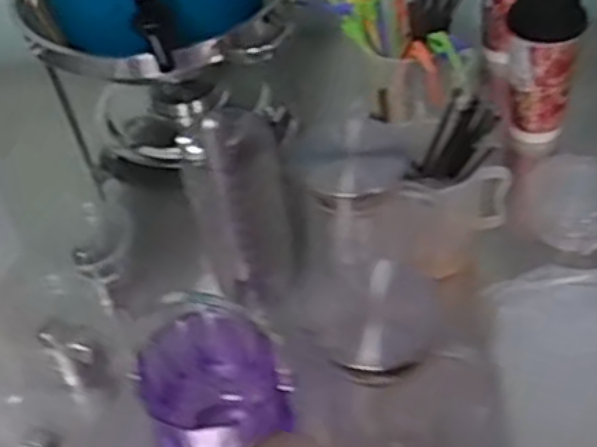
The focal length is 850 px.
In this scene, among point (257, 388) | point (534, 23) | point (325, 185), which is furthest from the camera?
point (534, 23)

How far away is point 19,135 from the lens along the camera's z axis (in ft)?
3.710

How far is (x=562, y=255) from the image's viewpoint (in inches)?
36.00

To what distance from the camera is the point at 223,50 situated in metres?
0.929

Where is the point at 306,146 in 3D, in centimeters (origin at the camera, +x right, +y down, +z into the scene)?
(1.1, -10.6, 116.8)

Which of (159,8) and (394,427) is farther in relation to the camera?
(159,8)

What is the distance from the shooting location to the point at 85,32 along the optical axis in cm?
99.9

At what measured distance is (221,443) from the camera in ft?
2.232

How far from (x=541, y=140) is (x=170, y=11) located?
0.496 metres

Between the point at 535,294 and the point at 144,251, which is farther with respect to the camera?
the point at 144,251

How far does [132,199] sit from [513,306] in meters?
0.526

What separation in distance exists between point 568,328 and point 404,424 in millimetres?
204

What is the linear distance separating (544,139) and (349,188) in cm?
49.7

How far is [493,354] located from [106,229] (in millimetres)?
468

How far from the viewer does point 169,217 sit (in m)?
1.139

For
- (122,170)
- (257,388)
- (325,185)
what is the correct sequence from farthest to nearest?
(122,170) → (257,388) → (325,185)

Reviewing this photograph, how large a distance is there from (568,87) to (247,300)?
458mm

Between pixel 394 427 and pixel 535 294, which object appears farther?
pixel 535 294

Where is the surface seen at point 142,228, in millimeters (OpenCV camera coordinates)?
(-207, 6, 1141)

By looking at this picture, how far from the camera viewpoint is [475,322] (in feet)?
2.754

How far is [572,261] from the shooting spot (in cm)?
90.8

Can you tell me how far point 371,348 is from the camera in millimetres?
557

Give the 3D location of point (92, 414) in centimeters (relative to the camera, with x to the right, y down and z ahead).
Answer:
(-21.2, 19.7, 88.9)
